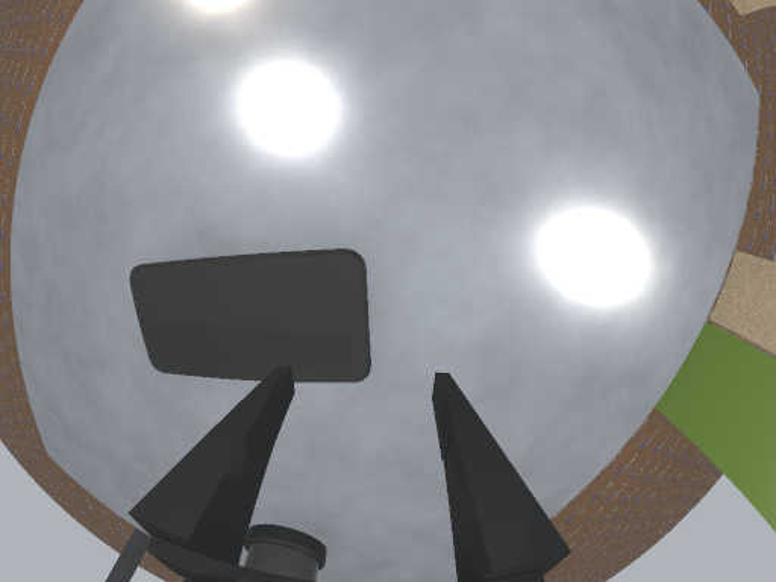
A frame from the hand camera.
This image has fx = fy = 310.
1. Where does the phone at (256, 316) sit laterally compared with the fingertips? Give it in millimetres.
left: 62
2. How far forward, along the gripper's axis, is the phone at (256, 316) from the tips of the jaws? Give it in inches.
1.4
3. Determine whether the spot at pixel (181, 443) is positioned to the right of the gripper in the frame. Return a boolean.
False
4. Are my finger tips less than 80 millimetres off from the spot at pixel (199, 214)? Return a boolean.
False
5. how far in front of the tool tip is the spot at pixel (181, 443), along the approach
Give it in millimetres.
31
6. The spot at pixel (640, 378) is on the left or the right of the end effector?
right
